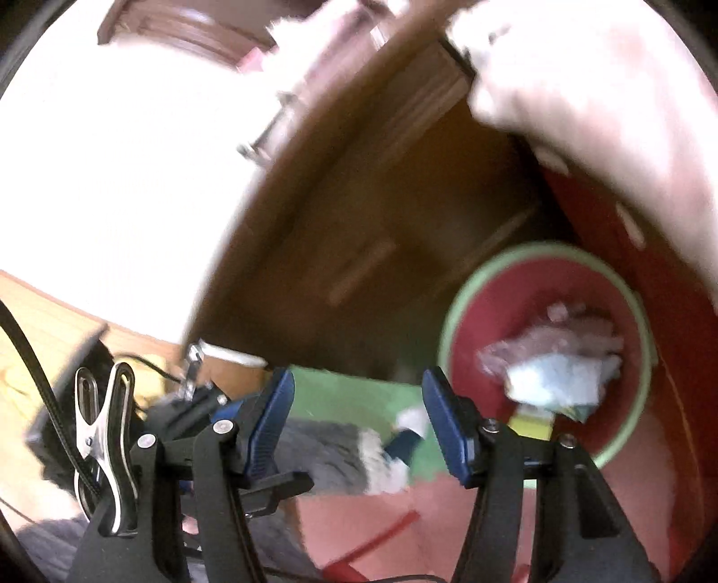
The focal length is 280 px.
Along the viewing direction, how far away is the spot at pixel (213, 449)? 6.2 cm or so.
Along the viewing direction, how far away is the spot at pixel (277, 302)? 28.0 cm or so.
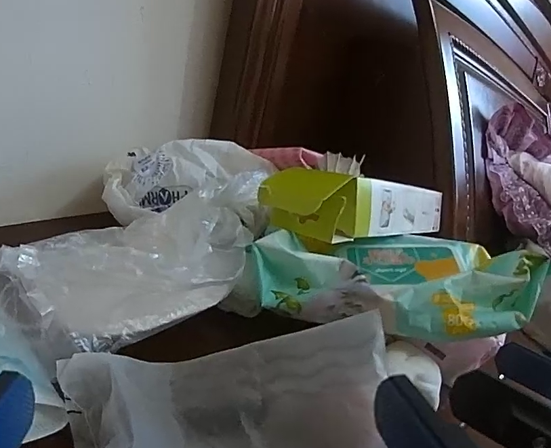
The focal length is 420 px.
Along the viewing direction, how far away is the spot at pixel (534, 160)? 51.3 cm or so.
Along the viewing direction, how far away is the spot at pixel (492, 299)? 21.5 cm or so.
